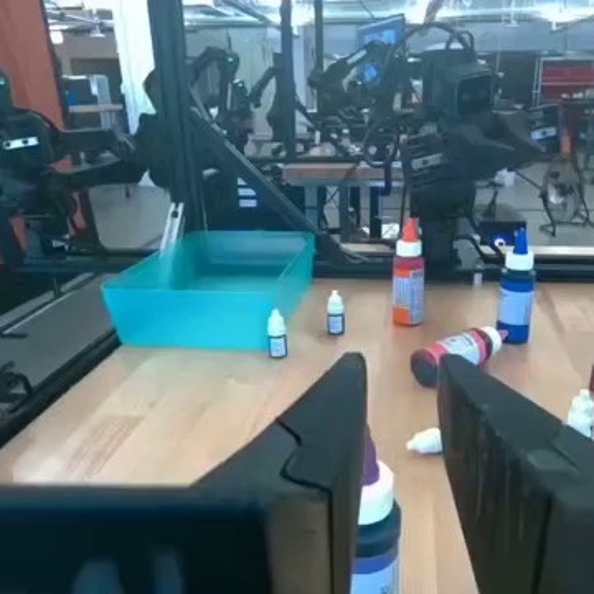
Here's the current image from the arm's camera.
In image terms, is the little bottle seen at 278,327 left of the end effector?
Yes
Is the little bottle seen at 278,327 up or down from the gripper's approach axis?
Down
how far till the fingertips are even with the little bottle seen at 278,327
Approximately 39.3 cm
